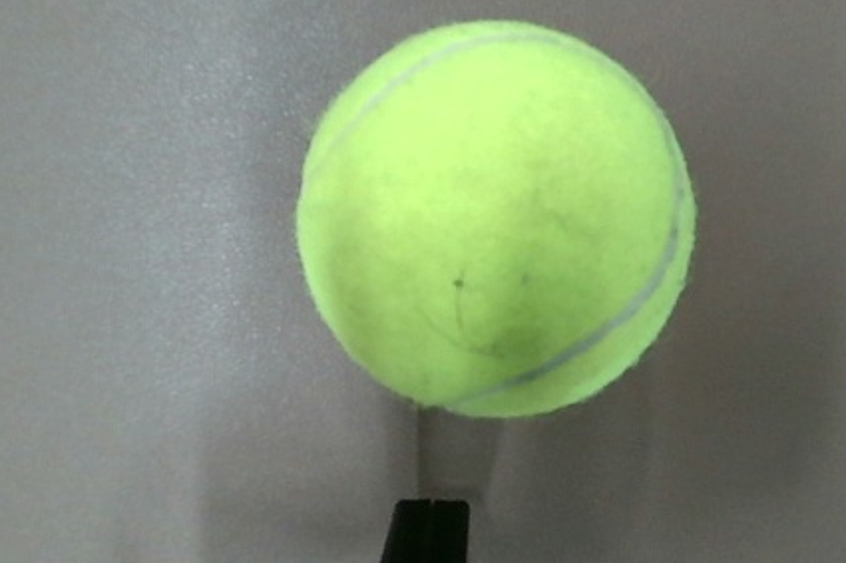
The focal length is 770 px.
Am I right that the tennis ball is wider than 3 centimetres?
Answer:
yes
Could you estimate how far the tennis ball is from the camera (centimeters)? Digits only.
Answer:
11
